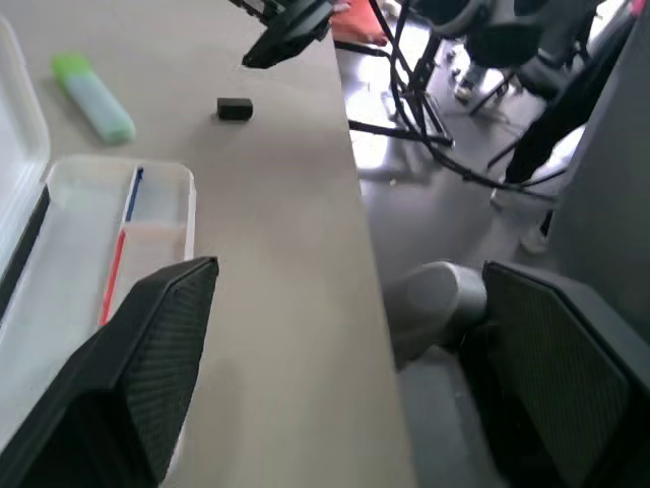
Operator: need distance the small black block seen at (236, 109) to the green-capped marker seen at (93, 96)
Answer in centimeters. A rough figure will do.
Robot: Approx. 11 cm.
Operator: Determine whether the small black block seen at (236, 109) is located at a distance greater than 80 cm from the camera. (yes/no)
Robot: No.
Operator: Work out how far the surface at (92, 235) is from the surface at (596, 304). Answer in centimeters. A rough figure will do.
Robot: Approx. 23 cm.
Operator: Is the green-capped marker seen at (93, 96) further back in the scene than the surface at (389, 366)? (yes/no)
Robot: Yes.
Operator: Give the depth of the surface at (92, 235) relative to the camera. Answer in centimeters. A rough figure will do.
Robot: Approx. 22 cm.
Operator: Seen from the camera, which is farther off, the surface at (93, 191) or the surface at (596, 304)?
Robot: The surface at (93, 191).
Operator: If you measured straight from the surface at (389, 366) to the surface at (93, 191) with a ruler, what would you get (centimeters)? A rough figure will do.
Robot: Approx. 21 cm.
